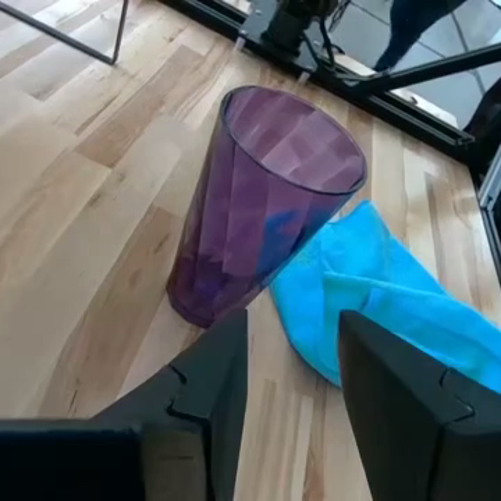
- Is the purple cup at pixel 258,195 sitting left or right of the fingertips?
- Left.
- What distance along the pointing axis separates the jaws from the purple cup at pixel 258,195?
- 13.4 centimetres.
